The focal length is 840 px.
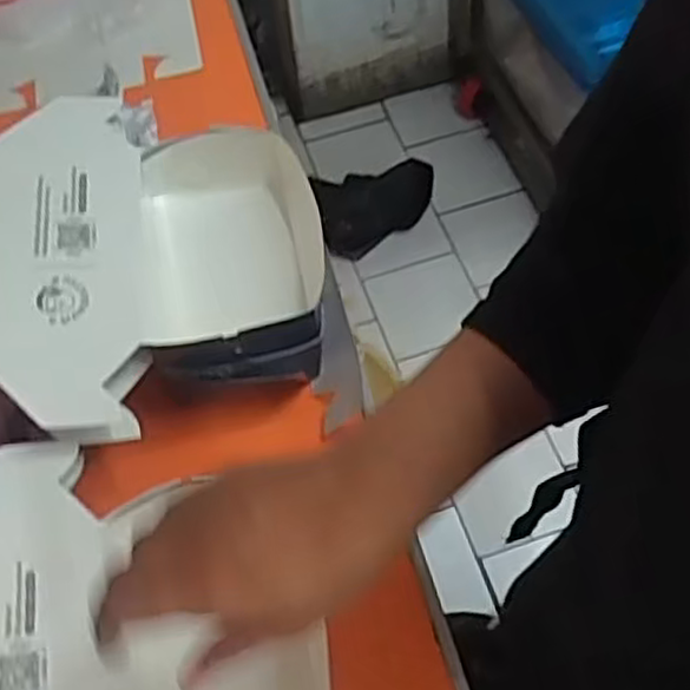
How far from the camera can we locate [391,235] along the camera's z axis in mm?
1648

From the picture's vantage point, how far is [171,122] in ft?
2.834

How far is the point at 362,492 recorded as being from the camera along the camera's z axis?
36.0cm

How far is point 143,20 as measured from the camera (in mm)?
853

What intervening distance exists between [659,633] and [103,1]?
1042 mm

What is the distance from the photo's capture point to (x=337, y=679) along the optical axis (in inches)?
20.59

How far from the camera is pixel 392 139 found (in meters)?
1.875

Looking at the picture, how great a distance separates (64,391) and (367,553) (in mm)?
262

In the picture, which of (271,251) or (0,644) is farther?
(271,251)

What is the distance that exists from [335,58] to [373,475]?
59.66 inches

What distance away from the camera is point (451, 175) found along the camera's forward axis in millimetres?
1704

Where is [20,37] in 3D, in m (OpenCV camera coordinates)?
(-0.330, -0.313, 0.884)

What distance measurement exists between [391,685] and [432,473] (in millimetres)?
227

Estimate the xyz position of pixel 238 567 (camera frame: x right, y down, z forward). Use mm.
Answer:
(-44, 93, 349)

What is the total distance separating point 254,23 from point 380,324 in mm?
570

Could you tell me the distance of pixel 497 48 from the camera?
66.27 inches

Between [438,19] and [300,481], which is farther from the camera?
[438,19]

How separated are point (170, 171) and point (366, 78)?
4.050ft

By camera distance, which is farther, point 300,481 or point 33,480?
point 33,480

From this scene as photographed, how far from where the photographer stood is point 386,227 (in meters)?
1.652

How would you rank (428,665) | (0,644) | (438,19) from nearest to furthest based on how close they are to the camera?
1. (0,644)
2. (428,665)
3. (438,19)

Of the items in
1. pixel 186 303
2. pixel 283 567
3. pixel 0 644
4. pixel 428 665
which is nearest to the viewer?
pixel 283 567

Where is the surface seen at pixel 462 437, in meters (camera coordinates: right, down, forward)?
(0.052, 0.041, 0.368)
